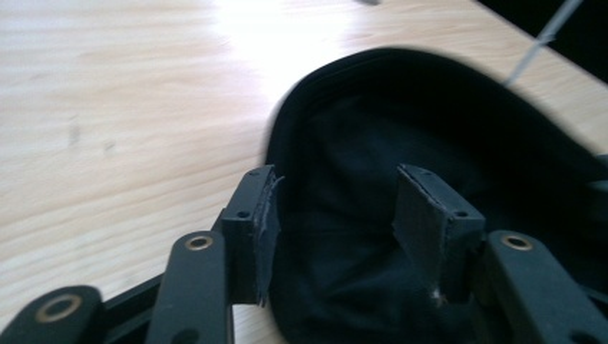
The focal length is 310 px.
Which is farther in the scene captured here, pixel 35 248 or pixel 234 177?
pixel 234 177

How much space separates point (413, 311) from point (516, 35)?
54.7 cm

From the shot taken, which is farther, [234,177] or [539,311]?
[234,177]

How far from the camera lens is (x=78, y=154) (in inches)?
8.28

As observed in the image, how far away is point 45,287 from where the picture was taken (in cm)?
15.8

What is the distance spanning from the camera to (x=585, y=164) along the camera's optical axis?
0.159m

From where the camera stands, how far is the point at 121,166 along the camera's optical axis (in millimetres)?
211

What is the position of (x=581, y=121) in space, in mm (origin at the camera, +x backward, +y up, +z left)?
(-374, 62, -336)

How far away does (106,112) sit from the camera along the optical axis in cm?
23.8

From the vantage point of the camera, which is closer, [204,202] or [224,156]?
[204,202]

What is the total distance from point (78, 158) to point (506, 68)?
1.649ft

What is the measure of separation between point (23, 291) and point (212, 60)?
0.762 feet

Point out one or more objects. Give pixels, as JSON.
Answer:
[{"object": "cap", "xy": [430, 122]}]

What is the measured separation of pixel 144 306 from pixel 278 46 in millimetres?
327

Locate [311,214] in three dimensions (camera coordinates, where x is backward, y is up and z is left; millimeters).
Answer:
(-203, -27, -5)

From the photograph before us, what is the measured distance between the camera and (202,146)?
0.236m

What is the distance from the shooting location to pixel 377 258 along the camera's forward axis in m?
0.191

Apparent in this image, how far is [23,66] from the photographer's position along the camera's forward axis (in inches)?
9.88
